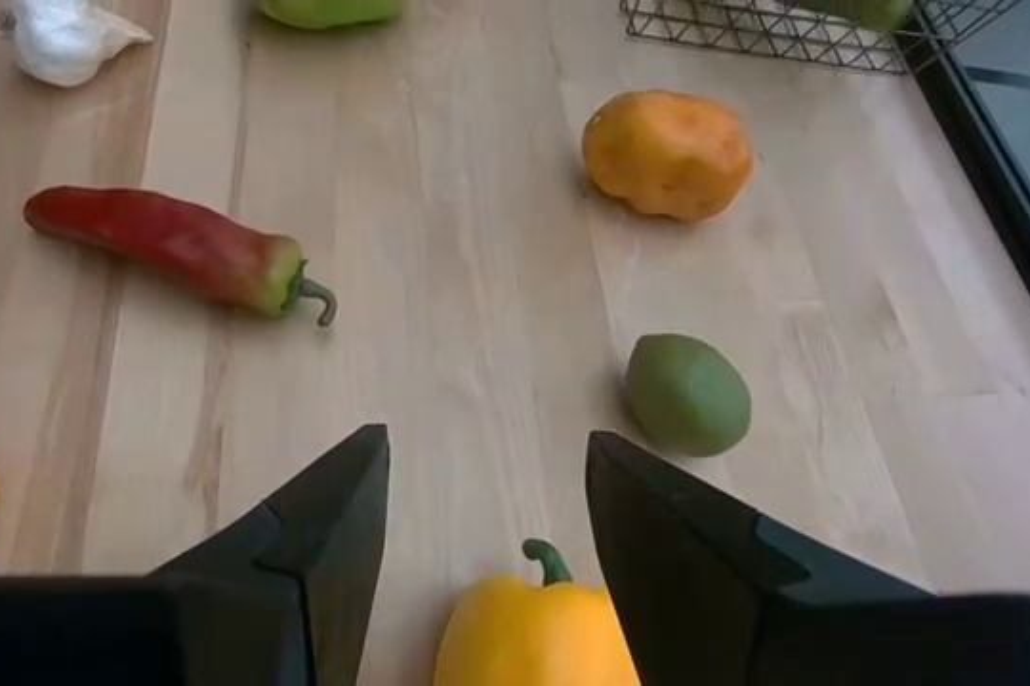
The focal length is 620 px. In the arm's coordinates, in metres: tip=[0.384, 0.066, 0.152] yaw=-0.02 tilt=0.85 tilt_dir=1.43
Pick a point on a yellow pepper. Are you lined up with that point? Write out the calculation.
Yellow pepper: at (535, 631)
Where the gripper would land if it went straight down: (411, 574)
Error right in the picture ≈ 0.031 m
Error up in the picture ≈ -0.024 m
Picture right, in the arm's axes = (cos(yaw), sin(yaw)) = (cos(-0.02), sin(-0.02)) = (1.000, -0.020)
Picture up, in the arm's axes = (-sin(yaw), cos(yaw)) = (0.020, 1.000)
Move = error right × picture right + error up × picture up = 0.031 × (1.000, -0.020) + (-0.024) × (0.020, 1.000) = (0.031, -0.025) m
Target = tip + move = (0.384, 0.066) + (0.031, -0.025) = (0.415, 0.041) m
Distance to move = √(0.031² + (-0.025)²) = 0.040 m
Lined up (within 0.02 m)? 0.040 ≥ 0.02, so no
